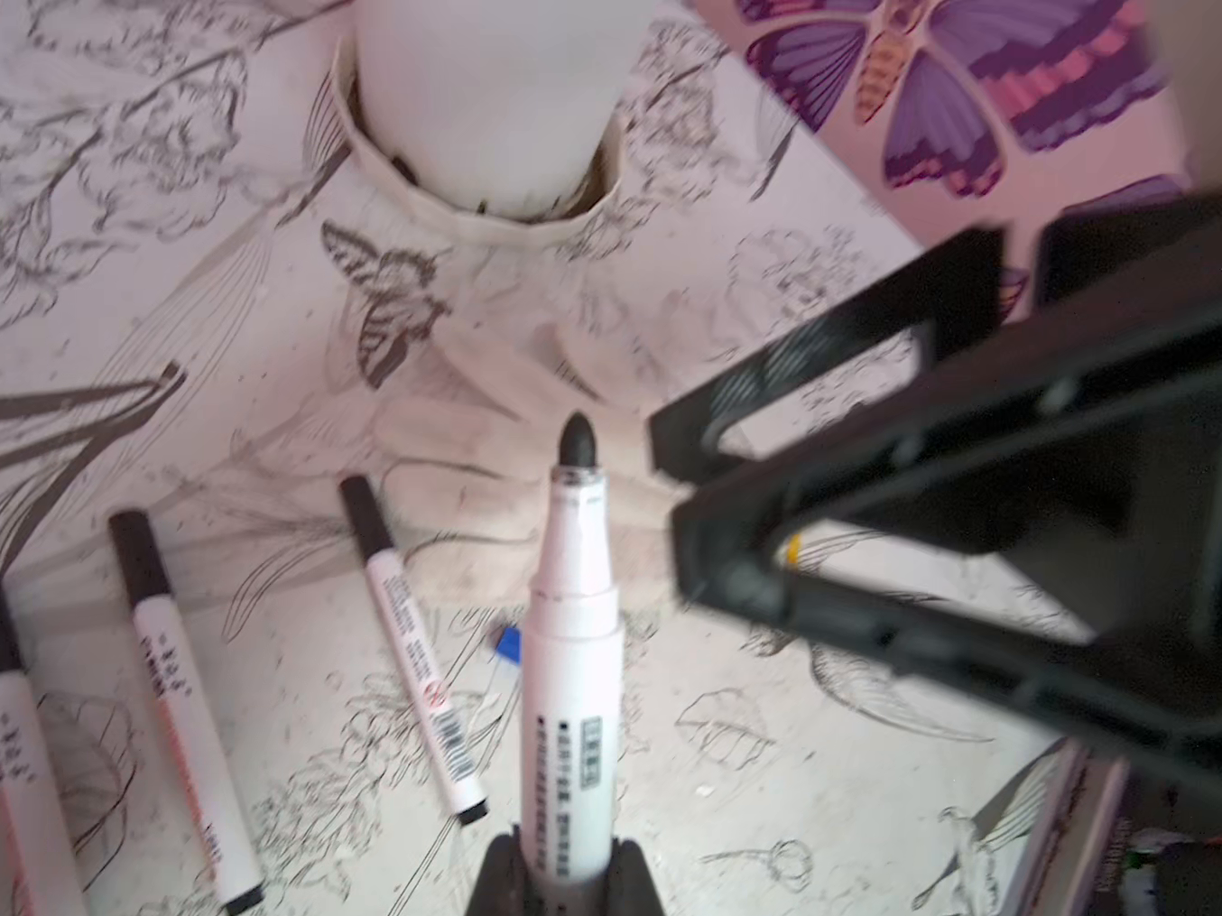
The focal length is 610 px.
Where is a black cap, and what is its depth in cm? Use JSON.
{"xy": [129, 524], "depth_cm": 22.4}
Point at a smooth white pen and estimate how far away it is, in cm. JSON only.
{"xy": [400, 615], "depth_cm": 24.0}
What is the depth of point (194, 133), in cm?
29.9
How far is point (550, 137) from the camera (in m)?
0.294
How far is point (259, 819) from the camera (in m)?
0.216
